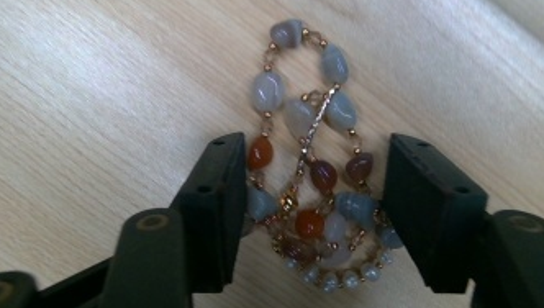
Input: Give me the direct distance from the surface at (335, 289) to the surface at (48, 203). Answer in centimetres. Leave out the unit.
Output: 9.3
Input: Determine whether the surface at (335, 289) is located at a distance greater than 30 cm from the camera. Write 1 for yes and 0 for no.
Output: 0
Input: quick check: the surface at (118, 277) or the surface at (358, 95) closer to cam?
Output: surface at (118, 277)
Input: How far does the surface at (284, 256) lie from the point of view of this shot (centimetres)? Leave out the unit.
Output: 11.1
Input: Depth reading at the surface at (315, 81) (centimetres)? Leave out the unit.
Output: 10.1
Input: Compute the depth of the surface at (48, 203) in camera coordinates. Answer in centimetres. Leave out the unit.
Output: 11.2
